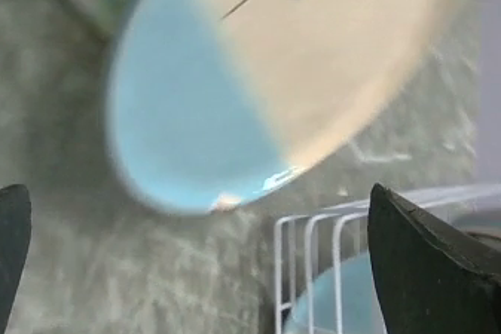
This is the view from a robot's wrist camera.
Compute the distance from the fingertips to the dish rack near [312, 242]. In cm, please. Just the number. 35.2
